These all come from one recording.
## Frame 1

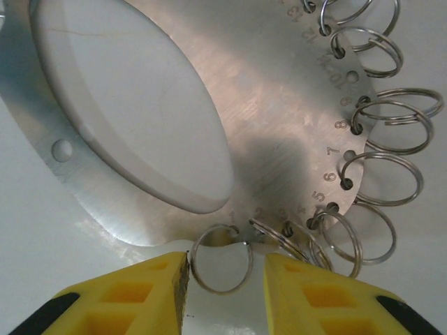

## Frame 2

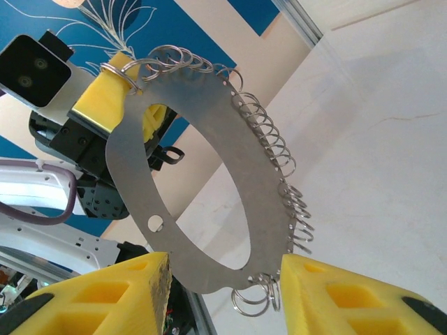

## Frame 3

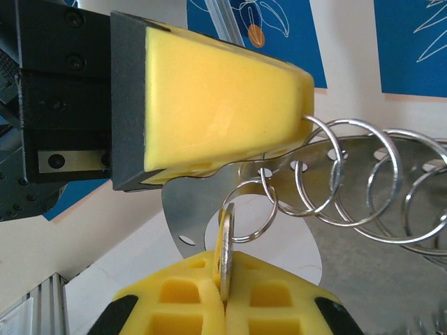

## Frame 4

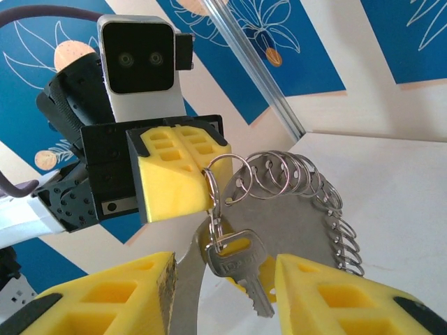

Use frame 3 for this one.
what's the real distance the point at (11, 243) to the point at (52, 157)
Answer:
Just about 68.3 centimetres.
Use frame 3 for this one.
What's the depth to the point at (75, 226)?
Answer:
Roughly 68.6 centimetres from the viewpoint.
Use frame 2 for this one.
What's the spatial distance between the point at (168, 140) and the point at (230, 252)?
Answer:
roughly 40.0 centimetres
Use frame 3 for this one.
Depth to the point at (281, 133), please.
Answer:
The camera is 6.1 centimetres from the point at (281, 133).
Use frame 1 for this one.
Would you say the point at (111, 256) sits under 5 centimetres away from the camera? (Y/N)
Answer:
N
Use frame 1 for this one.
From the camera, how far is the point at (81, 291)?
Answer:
Looks like 6.5 centimetres.
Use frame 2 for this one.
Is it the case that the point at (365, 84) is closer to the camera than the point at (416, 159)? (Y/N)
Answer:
N
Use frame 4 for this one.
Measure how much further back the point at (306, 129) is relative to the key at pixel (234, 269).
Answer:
Around 79.8 centimetres deeper.
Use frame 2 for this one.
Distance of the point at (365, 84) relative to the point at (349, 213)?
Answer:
About 27.4 centimetres.
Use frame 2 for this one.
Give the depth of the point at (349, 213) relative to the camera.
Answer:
Somewhere near 35.8 centimetres.
